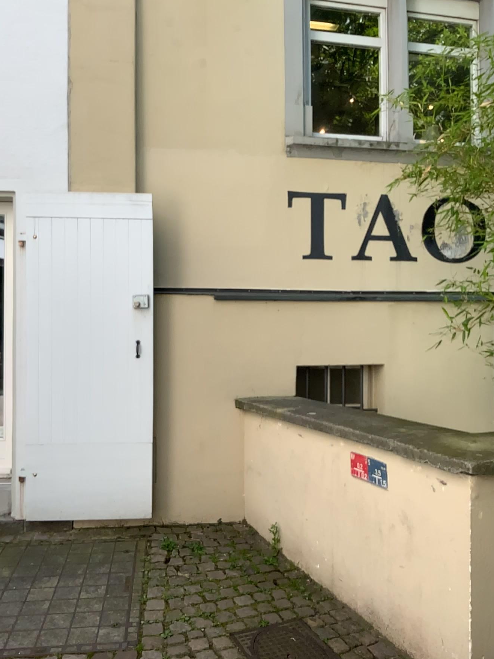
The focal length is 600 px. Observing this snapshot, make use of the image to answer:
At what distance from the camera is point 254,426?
3.99m

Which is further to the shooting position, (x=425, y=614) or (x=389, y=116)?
(x=389, y=116)

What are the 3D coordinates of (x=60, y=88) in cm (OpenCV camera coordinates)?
(-120, -155, 385)

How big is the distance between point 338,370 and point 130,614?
2.14 meters

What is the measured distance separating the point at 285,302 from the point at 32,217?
1750 mm

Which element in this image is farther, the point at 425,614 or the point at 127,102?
the point at 127,102

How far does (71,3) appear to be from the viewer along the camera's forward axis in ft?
12.7

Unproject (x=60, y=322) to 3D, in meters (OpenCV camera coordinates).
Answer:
(-1.17, -0.05, 3.78)

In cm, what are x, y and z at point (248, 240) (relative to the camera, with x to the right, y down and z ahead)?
(1, -63, 424)

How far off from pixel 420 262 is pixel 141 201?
2.10m

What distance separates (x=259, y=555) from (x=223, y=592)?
481mm

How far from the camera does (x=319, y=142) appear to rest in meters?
4.33

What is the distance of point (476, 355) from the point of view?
4453mm

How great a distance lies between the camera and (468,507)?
7.33 feet

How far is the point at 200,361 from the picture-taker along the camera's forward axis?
4.06 m

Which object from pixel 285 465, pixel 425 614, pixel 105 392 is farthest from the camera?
pixel 105 392

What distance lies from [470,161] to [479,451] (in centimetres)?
149

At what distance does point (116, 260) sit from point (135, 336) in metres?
0.50

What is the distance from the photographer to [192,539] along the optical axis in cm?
379

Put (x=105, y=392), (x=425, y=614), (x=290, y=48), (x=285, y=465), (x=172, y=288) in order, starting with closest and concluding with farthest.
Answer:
(x=425, y=614) → (x=285, y=465) → (x=105, y=392) → (x=172, y=288) → (x=290, y=48)

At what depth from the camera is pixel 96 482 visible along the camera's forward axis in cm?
381

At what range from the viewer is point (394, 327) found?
437 centimetres

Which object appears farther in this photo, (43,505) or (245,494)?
(245,494)
